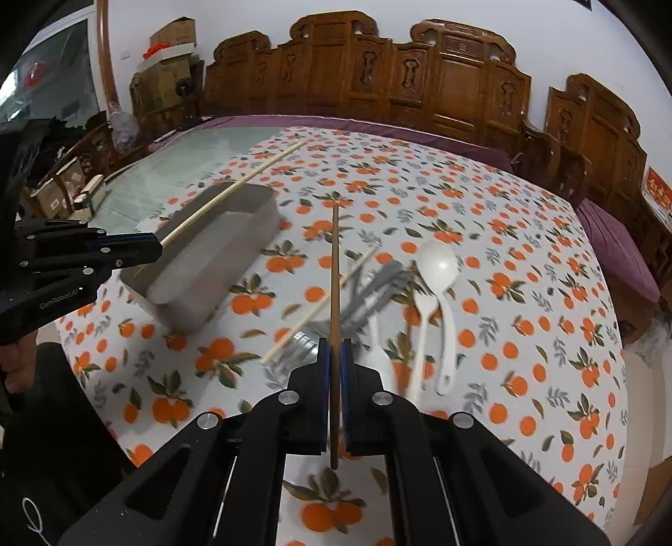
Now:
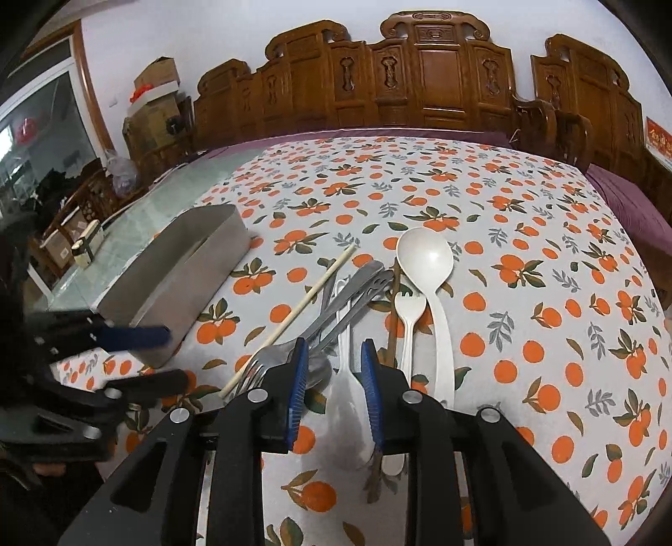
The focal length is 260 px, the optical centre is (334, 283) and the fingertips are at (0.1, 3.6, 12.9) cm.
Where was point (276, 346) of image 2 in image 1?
[314, 322]
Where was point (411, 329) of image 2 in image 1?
[426, 321]
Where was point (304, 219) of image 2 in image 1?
[330, 211]
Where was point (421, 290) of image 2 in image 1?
[434, 292]
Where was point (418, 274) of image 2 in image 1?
[431, 278]
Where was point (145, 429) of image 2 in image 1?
[177, 394]
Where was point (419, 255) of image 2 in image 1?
[433, 263]
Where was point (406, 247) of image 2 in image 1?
[424, 256]
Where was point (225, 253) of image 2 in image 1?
[262, 232]
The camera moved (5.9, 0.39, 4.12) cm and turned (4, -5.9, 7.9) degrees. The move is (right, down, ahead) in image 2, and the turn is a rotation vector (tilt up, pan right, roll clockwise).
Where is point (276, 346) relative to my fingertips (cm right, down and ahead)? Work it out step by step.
Match in image 1: (314, 322)
Lens distortion: small
With the camera's turn undone = (314, 322) rotated by (-4, 5.9, -7.9) degrees = (348, 341)
Shift in x = 348 - 276 = 72 px
Pixels from centre = 348 - 334 = 14 px
Depth = (focal length · move right - pixels from centre · move ahead) / shift = (260 · 5.9 - 14 · 4.12) / 72 = (1534 - 57.68) / 72 = 1476.32 / 72 = 20.5 cm
Right of the camera ≈ -4.7 cm
Down from the camera ≈ 5.1 cm
From the fingertips = (right, down, depth) - fingertips = (-4.7, 5.1, 20.5) - (0.1, 3.6, 12.9) = (-4.8, 1.5, 7.6) cm
If I closed now, would that point be between the fingertips? no
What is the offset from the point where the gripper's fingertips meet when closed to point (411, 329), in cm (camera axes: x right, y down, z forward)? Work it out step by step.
Match in image 1: (426, 321)
Lens distortion: small
With the camera's turn undone = (426, 321) rotated by (-4, 5.9, -7.9) degrees = (465, 326)
Shift in x = 465 - 411 = 54 px
Pixels from centre = 465 - 334 = 131 px
Depth = (focal length · move right - pixels from centre · move ahead) / shift = (260 · 5.9 - 131 · 4.12) / 54 = (1534 - 539.72) / 54 = 994.28 / 54 = 18.4 cm
Right of the camera ≈ 5.7 cm
Down from the camera ≈ 3.4 cm
From the fingertips = (right, down, depth) - fingertips = (5.7, 3.4, 18.4) - (0.1, 3.6, 12.9) = (5.6, -0.2, 5.5) cm
If I closed now, would that point be between the fingertips? no
